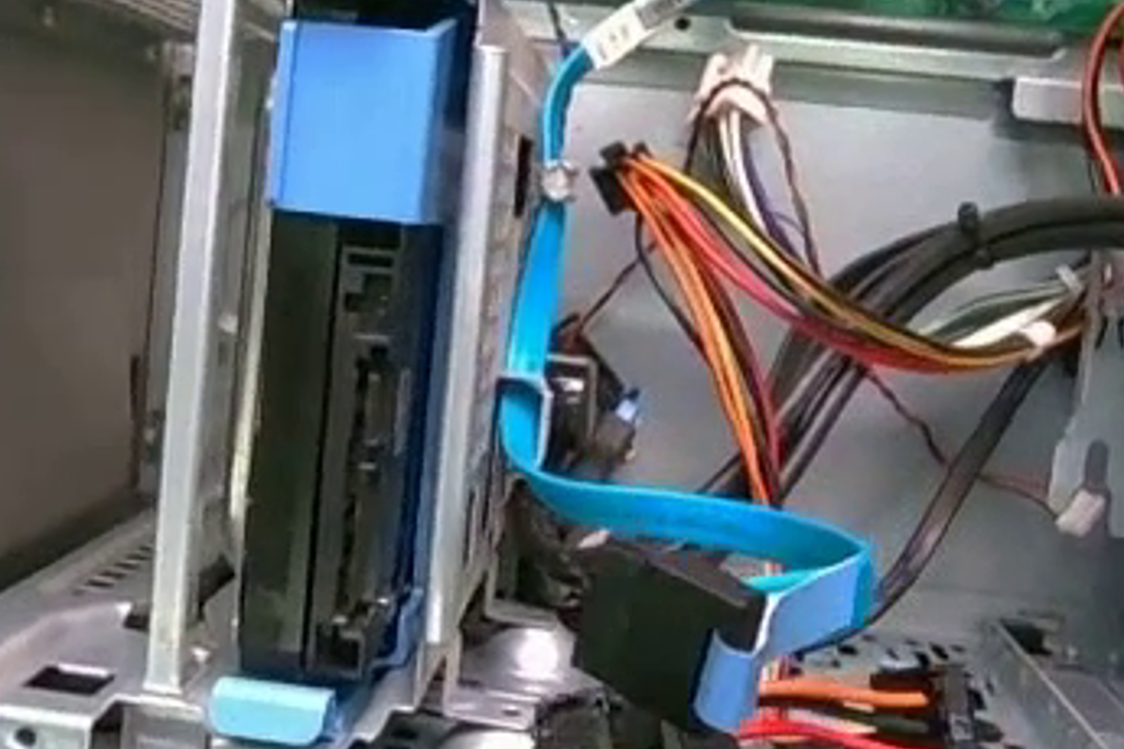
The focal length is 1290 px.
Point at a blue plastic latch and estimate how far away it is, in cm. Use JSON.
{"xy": [252, 711], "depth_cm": 17.7}
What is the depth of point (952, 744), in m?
0.176
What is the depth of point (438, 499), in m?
0.191
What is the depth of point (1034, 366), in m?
0.313
